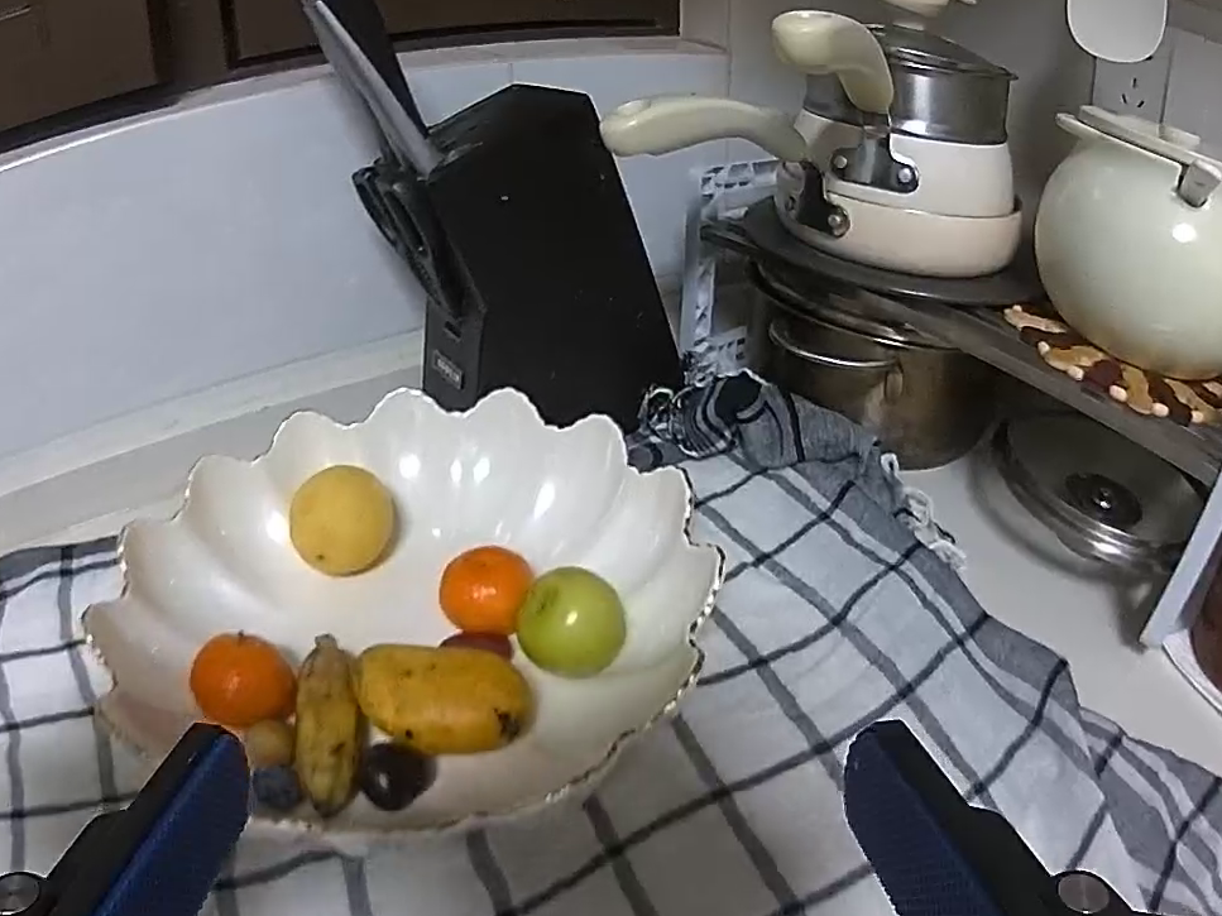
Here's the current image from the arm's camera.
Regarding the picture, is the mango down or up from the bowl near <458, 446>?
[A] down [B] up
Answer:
[A] down
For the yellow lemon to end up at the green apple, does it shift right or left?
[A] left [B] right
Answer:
[B] right
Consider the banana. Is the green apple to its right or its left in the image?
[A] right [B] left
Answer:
[A] right
